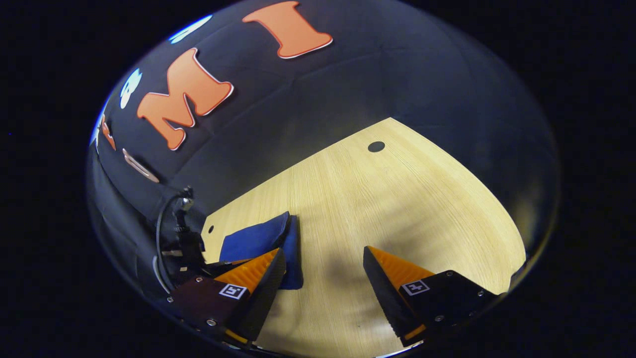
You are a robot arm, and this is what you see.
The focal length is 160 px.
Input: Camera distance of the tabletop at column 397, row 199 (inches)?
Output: Looks like 11.8 in.
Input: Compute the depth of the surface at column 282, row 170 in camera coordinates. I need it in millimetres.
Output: Close to 641 mm.
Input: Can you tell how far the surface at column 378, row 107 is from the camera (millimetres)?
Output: 478 mm, roughly.
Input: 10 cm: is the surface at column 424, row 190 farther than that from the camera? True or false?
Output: true
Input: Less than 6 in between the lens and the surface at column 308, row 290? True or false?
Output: false
